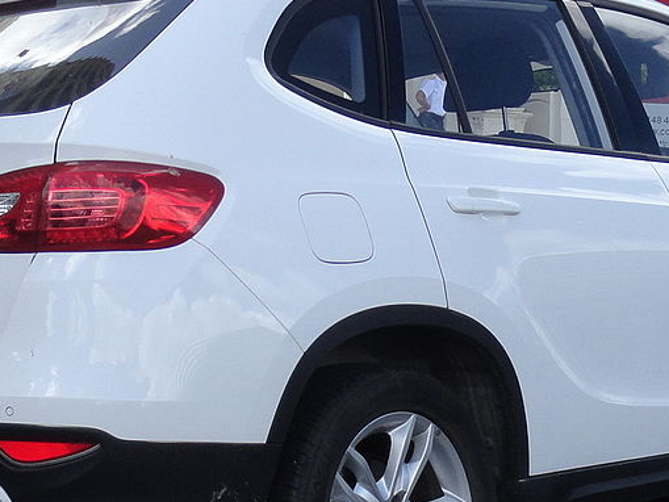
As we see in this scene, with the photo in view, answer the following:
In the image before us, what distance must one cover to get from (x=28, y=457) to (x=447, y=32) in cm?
169

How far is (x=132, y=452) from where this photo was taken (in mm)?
4057

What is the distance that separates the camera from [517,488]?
4910 millimetres

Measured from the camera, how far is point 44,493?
4059mm

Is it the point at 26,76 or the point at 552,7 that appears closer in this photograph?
the point at 26,76

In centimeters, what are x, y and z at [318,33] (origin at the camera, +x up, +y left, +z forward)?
(53, 4, 472)

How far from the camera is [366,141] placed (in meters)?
4.61

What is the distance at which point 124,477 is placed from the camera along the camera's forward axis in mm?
4063

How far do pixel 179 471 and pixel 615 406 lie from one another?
4.90 ft

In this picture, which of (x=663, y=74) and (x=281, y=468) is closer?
(x=281, y=468)

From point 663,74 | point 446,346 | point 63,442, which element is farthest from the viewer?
point 663,74

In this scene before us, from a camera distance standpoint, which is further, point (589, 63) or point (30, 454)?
point (589, 63)

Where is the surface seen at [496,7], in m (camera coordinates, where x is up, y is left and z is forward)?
(0.66, -0.44, 5.27)

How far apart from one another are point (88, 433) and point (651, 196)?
199 centimetres

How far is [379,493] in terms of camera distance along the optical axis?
4.55 m

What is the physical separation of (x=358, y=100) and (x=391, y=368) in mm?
659

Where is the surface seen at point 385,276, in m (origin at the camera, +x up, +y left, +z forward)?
(-0.06, -0.12, 4.48)

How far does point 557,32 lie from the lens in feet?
17.8

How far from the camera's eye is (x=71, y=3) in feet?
15.4

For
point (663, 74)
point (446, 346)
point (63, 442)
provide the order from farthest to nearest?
point (663, 74)
point (446, 346)
point (63, 442)

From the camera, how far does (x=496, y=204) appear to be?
4.84 meters

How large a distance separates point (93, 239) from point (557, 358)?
1.42 m

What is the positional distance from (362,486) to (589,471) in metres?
0.85
